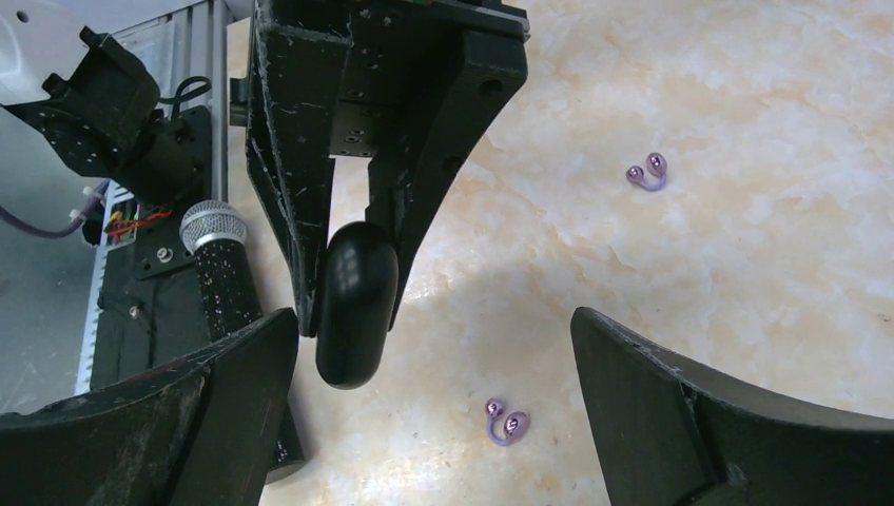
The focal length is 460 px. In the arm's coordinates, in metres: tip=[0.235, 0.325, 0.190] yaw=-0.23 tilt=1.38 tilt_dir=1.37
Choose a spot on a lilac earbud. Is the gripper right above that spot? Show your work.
Lilac earbud: pixel (517, 424)
Going straight down, the gripper lands at: (484, 414)
Error right in the image ~ 0.021 m
Error up in the image ~ -0.008 m
Image right, in the arm's axes = (cos(yaw), sin(yaw)) = (cos(-0.23), sin(-0.23)) = (0.974, -0.228)
Image up, in the arm's axes = (-sin(yaw), cos(yaw)) = (0.228, 0.974)
Move = error right * image right + error up * image up = 0.021 * (0.974, -0.228) + (-0.008) * (0.228, 0.974) = (0.019, -0.013) m
Goal = tip + move = (0.235, 0.325) + (0.019, -0.013) = (0.254, 0.312) m
Length of the move = sqrt(0.019**2 + (-0.013)**2) = 0.023 m
Lined up (within 0.02 m)? 0.023 >= 0.02, so no
